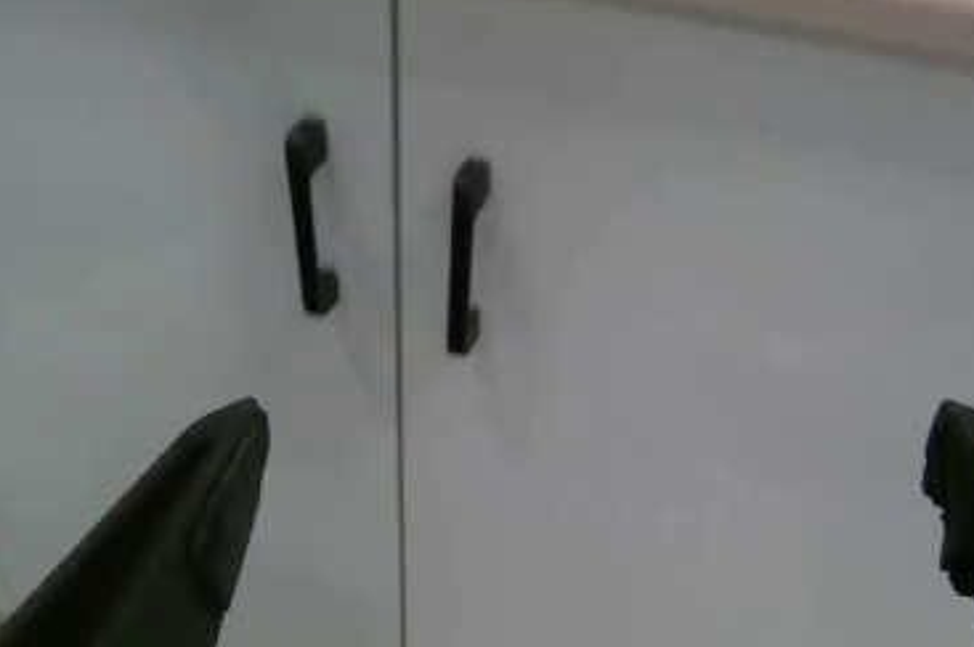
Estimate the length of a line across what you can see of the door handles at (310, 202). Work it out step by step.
Physical size ≈ 9.8 cm
Opposite edges: (304, 118), (320, 313)
Apparent size = √((320 - 304)² + (313 - 118)²) = 196 px
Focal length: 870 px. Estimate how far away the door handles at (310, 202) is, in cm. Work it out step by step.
Distance = focal length × physical size / apparent size = 870 × 9.8 / 196 = 43.5 cm
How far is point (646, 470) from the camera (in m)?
0.483
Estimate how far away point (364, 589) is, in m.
0.650
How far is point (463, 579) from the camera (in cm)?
60.6
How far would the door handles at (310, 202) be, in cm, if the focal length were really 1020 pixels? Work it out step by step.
Distance = focal length × physical size / apparent size = 1020 × 9.8 / 196 = 51.0 cm
